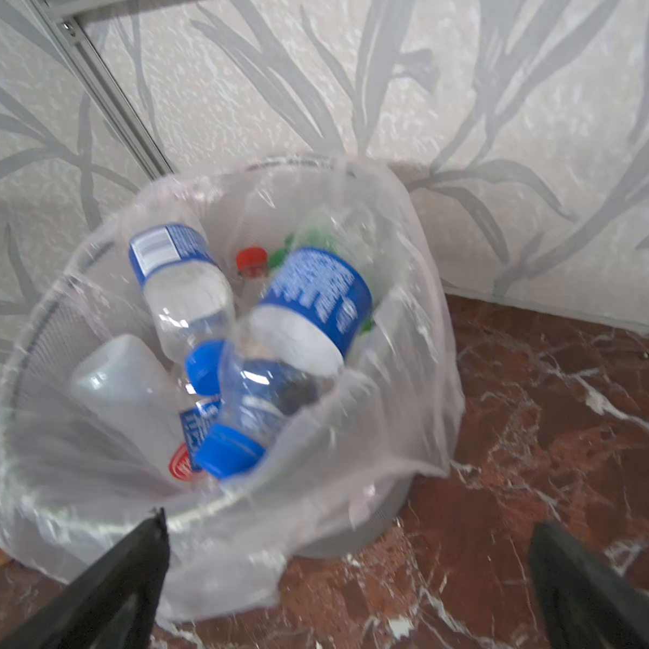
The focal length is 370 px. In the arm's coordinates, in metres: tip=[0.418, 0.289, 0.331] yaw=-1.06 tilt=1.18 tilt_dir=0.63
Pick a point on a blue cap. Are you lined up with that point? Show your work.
Blue cap: at (229, 454)
Where the gripper would land if lowered straight down: (436, 617)
Error right in the image: about -0.059 m
Error up in the image: about 0.040 m
Image right, in the arm's axes = (cos(yaw), sin(yaw)) = (cos(-1.06), sin(-1.06)) = (0.489, -0.872)
Image up, in the arm's axes = (-sin(yaw), cos(yaw)) = (0.872, 0.489)
Move = error right * image right + error up * image up = -0.059 * (0.489, -0.872) + 0.040 * (0.872, 0.489) = (0.006, 0.071) m
Target = tip + move = (0.418, 0.289) + (0.006, 0.071) = (0.424, 0.360) m
Distance to move = sqrt(0.006^2 + 0.071^2) = 0.071 m
Lined up (within 0.02 m)? 0.071 >= 0.02, so no
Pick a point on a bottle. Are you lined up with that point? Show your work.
Bottle: at (185, 287)
Where the gripper would land if lowered straight down: (436, 617)
Error right in the image: about -0.108 m
Error up in the image: about 0.144 m
Image right, in the arm's axes = (cos(yaw), sin(yaw)) = (cos(-1.06), sin(-1.06)) = (0.489, -0.872)
Image up, in the arm's axes = (-sin(yaw), cos(yaw)) = (0.872, 0.489)
Move = error right * image right + error up * image up = -0.108 * (0.489, -0.872) + 0.144 * (0.872, 0.489) = (0.073, 0.165) m
Target = tip + move = (0.418, 0.289) + (0.073, 0.165) = (0.491, 0.454) m
Distance to move = sqrt(0.073^2 + 0.165^2) = 0.180 m
Lined up (within 0.02 m)? 0.180 >= 0.02, so no
